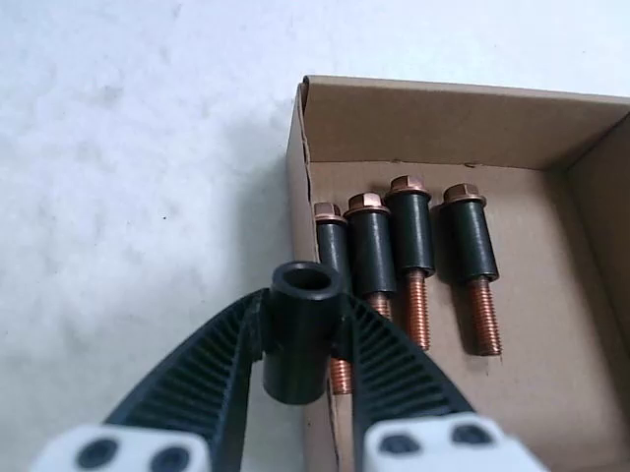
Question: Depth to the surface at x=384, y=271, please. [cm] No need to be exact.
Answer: 18

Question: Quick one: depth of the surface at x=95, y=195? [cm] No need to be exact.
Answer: 19

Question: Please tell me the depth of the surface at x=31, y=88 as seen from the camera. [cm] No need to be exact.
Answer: 21

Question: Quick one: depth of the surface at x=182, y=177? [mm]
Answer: 201

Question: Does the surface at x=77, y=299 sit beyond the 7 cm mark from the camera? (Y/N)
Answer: Y

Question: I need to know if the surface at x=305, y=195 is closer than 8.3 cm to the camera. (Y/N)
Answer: N

